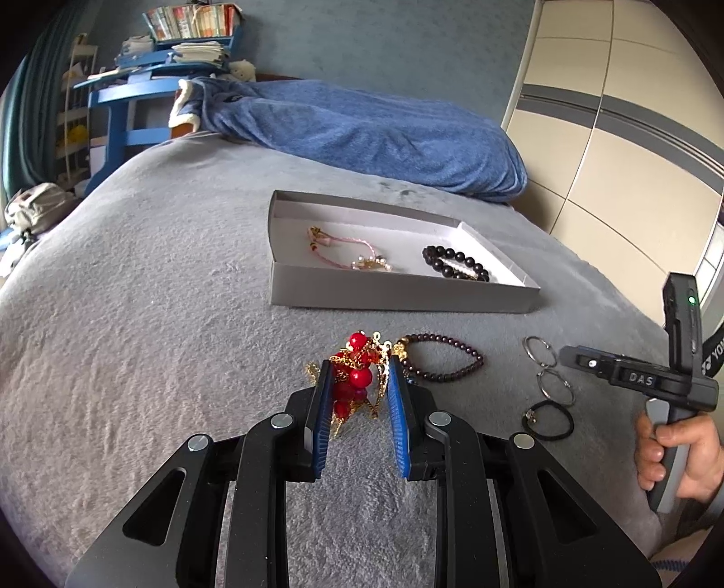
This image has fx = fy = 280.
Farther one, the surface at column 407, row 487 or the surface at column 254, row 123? the surface at column 254, row 123
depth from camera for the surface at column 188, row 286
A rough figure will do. 0.19 meters
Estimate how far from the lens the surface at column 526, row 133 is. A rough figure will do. 1.46 meters
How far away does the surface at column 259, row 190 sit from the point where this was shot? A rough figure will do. 0.41 meters
